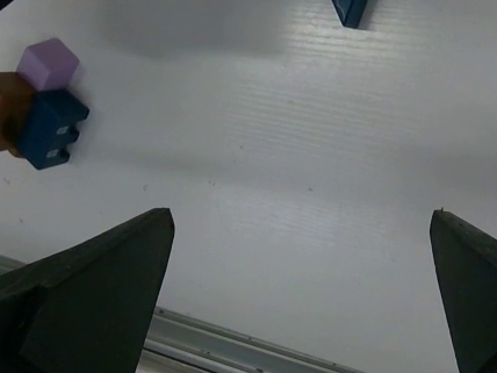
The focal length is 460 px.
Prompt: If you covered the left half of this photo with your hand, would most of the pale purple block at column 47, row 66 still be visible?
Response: No

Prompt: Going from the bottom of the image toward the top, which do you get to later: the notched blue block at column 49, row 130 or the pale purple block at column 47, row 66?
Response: The pale purple block

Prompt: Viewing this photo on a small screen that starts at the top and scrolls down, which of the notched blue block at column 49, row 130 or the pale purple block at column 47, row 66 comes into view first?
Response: The pale purple block

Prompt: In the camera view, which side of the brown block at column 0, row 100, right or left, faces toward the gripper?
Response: Right

